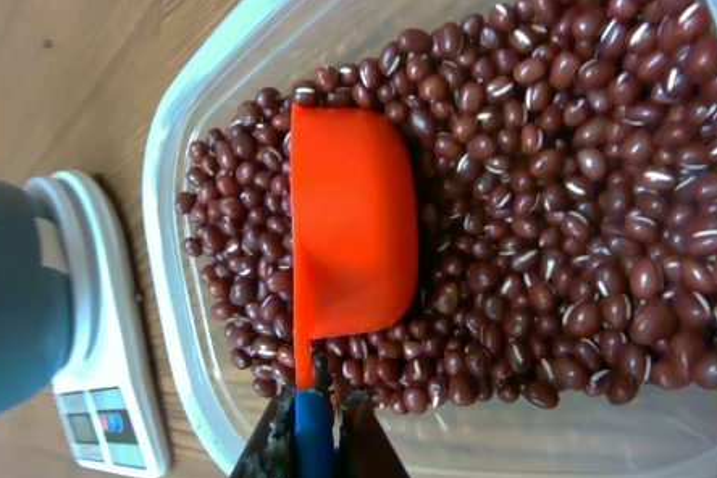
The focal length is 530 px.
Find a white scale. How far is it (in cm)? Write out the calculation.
Location: (105, 394)
Endpoints: (59, 173), (121, 474)
Span in the image = sqrt((121 - 59)^2 + (474 - 173)^2) = 307 px
Actual span: about 21.1 cm
Depth = focal length * actual span / span in the image = 530 * 21.1 / 307 = 36.4 cm
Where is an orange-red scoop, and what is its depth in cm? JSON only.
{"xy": [352, 194], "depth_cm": 11.5}
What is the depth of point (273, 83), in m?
0.142
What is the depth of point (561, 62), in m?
0.108
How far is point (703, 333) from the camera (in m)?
0.094
